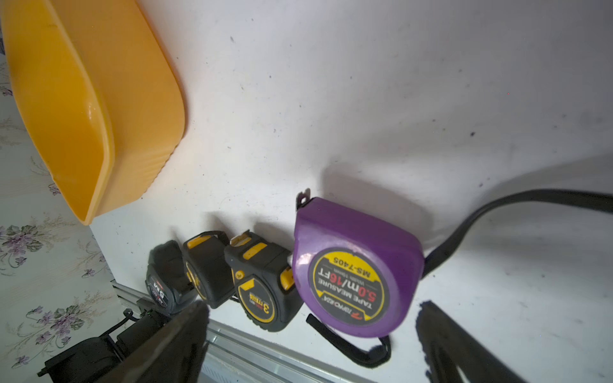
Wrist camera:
how much the gripper must go left-right, up-down and front-back for touching the purple tape measure near x=354, y=268?
=> right: 22 millimeters, up: 8 millimeters and forward: 16 millimeters
